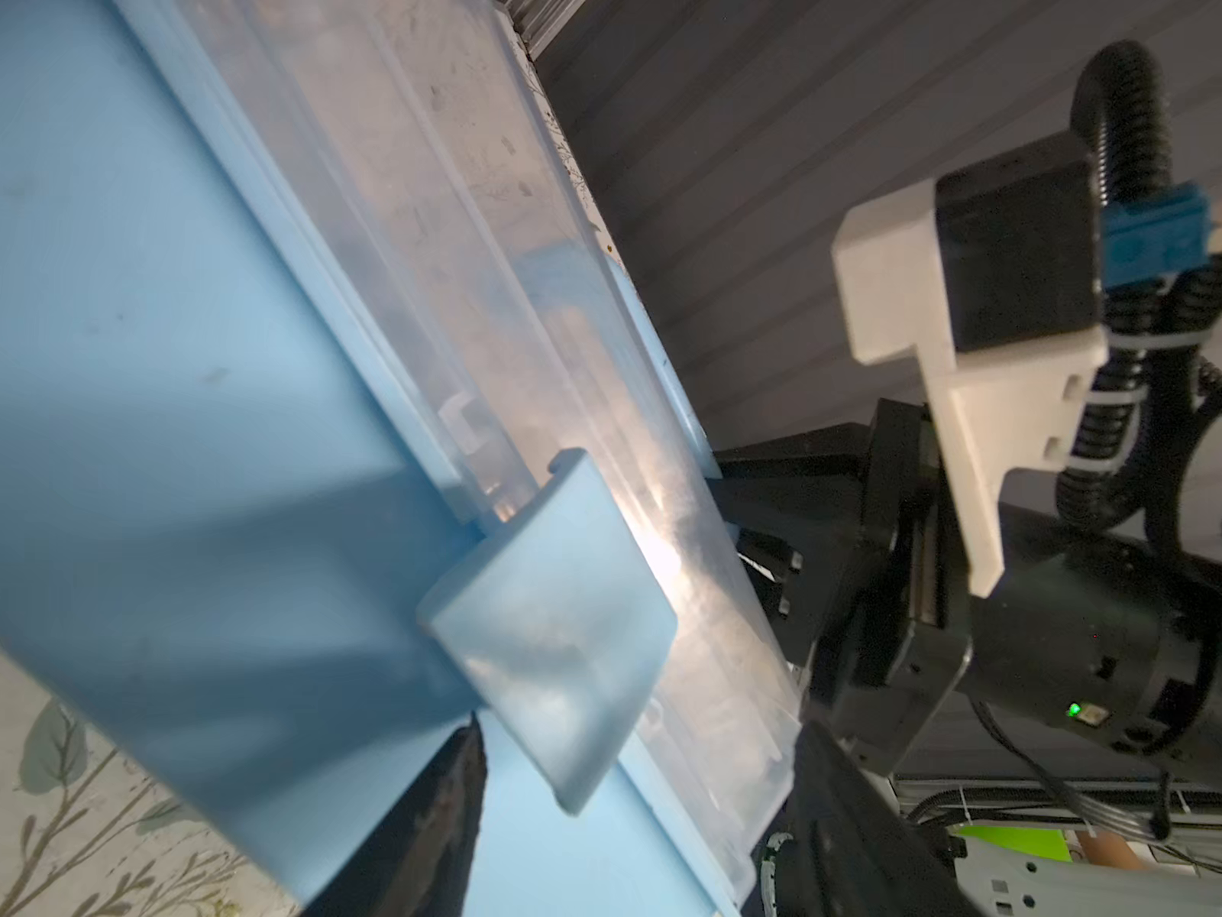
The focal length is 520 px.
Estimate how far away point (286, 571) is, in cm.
8.9
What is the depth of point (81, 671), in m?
0.08
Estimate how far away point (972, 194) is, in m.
0.10
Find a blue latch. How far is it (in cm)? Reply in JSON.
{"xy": [1157, 231], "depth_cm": 9.8}
